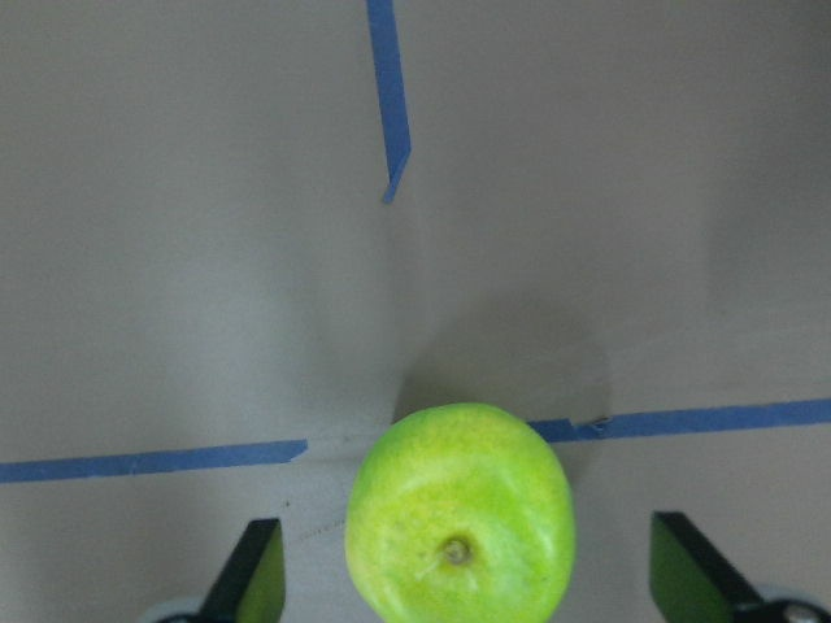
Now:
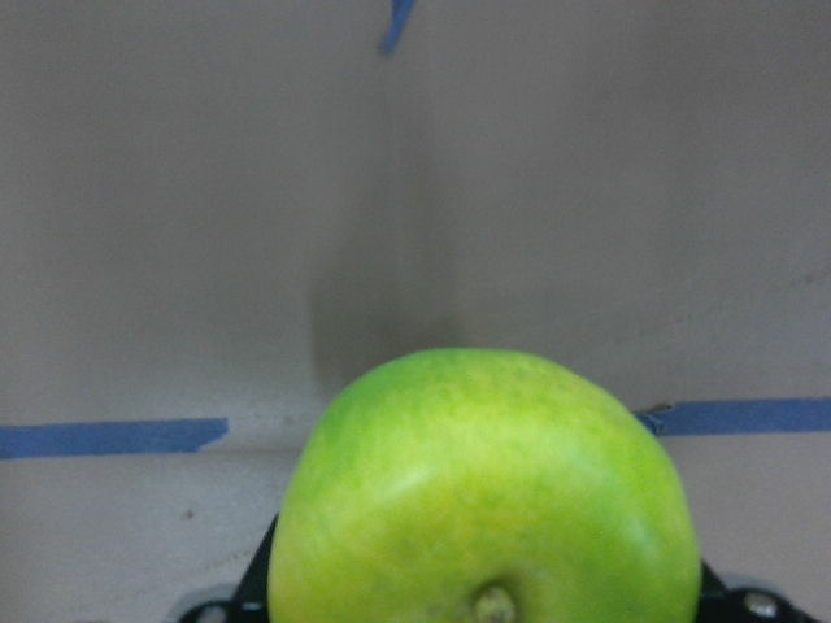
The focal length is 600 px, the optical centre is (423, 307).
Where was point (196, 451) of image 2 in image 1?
[288, 462]
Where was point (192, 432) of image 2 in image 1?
[285, 450]
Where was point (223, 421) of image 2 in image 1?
[304, 441]
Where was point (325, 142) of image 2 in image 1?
[353, 257]
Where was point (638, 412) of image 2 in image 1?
[585, 423]
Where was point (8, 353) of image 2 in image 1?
[167, 405]
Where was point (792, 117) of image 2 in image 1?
[672, 213]
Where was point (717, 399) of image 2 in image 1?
[641, 411]
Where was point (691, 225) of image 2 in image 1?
[607, 292]
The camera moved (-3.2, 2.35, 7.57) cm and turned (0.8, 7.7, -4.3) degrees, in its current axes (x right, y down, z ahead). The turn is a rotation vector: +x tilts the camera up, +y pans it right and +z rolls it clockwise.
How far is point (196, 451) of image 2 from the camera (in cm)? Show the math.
Match in image 1: (288, 462)
Lens distortion: small
With the camera's turn undone = (288, 462) rotated by (-0.8, -7.7, 4.3) degrees = (187, 464)
Parallax in y = 464 − 451 = 13 px
Pixels from centre = 464 − 307 = 157 px
Depth = (focal length × move down − pixels from centre × move ahead) / parallax = (600 × 2.35 − 157 × 7.57) / 13 = (1410 − 1188.49) / 13 = 221.51 / 13 = 17.0 cm
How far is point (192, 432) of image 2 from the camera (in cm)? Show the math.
Match in image 1: (285, 450)
Lens distortion: small
With the camera's turn undone = (285, 450) rotated by (-0.8, -7.7, 4.3) degrees = (185, 451)
Parallax in y = 451 − 432 = 19 px
Pixels from centre = 451 − 307 = 144 px
Depth = (focal length × move down − pixels from centre × move ahead) / parallax = (600 × 2.35 − 144 × 7.57) / 19 = (1410 − 1090.08) / 19 = 319.92 / 19 = 16.8 cm
